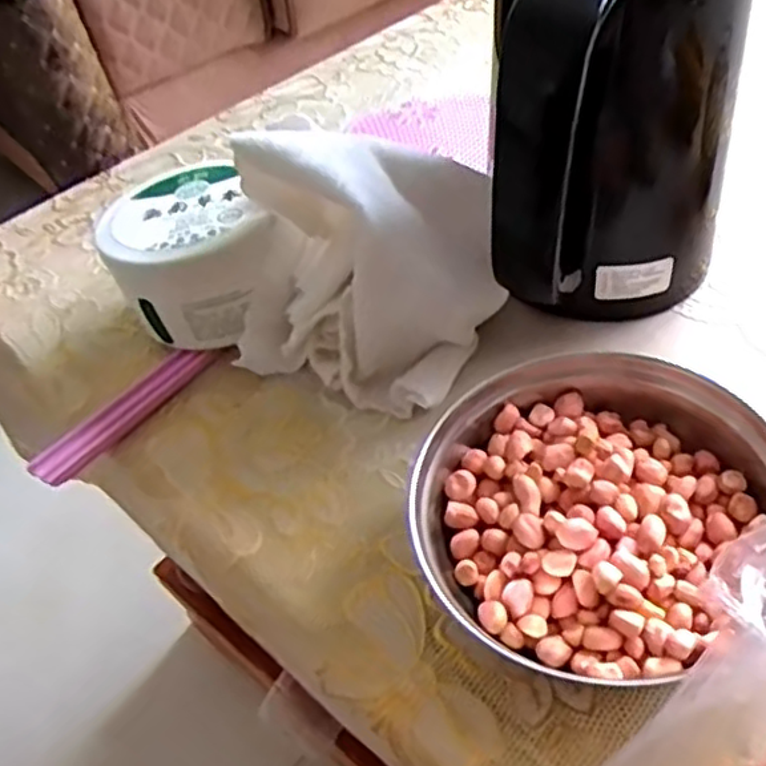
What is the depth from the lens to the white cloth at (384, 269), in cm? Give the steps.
Edges: (364, 135), (364, 409)
Actual span across the line of sight ≈ 12.9 cm
Apparent span = 409 − 135 = 274 px
Focal length ≈ 790 px
Depth = focal length × actual span ÷ apparent span = 790 × 12.9 ÷ 274 = 37.2 cm
